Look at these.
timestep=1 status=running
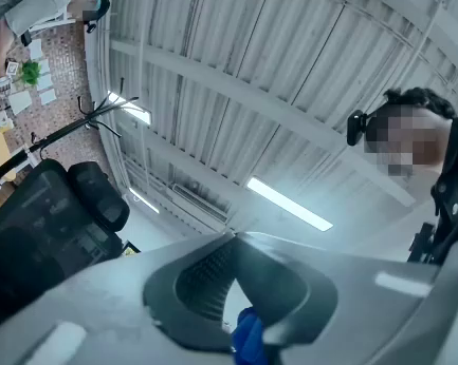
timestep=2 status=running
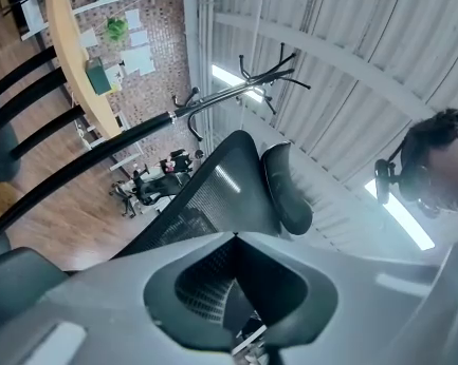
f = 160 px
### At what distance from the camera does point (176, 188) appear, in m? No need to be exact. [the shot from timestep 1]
about 3.4 metres

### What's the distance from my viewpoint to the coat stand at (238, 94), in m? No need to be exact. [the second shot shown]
about 0.6 metres

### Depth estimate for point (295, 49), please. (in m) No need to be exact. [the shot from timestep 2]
about 1.5 metres

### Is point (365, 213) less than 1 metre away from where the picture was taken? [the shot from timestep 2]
nope

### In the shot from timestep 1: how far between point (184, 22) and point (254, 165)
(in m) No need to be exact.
about 2.3 metres

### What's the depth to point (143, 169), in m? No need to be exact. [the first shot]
about 3.7 metres

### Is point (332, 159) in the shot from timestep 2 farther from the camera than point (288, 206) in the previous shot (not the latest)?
yep

